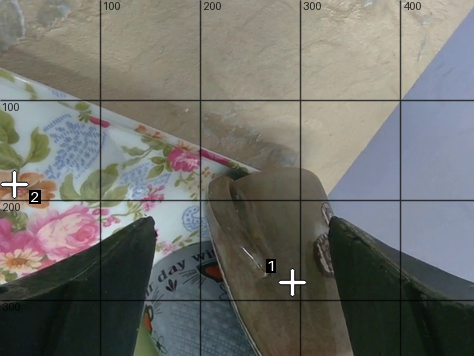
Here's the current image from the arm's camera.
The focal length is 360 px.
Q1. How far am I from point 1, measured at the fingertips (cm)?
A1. 2.7 cm

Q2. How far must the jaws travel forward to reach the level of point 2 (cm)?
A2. 0.9 cm

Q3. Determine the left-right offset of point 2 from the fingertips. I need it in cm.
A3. left: 8.6 cm

